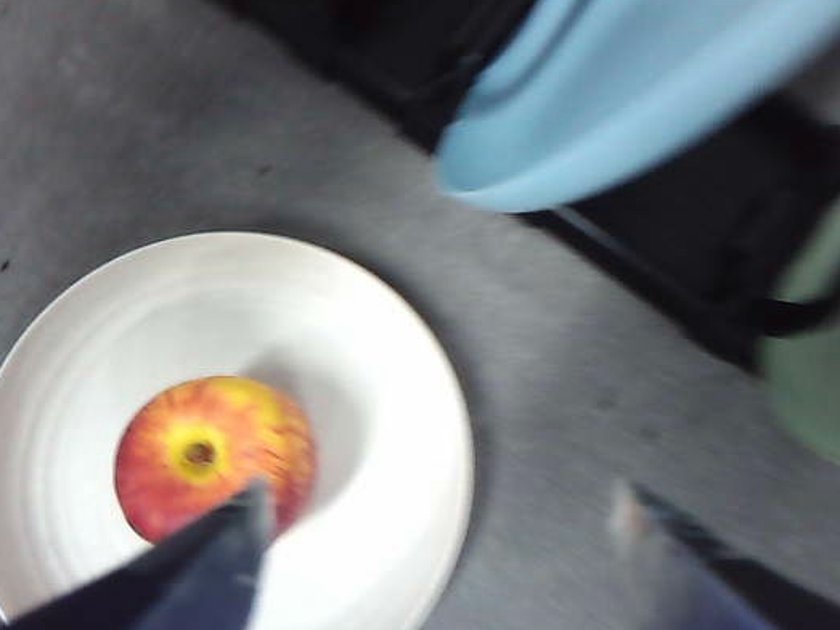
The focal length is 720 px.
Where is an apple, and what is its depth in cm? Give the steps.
Position in the image: (214, 433)
Opposite edges: (116, 464), (313, 449)
Apparent size = sqrt((313 - 116)**2 + (464 - 449)**2) = 198 px
Physical size ~ 6.8 cm
Distance from the camera = focal length * physical size / apparent size = 720 * 6.8 / 198 = 24.7 cm
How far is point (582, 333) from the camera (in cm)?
33.2
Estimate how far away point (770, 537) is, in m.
0.324
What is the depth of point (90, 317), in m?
0.312
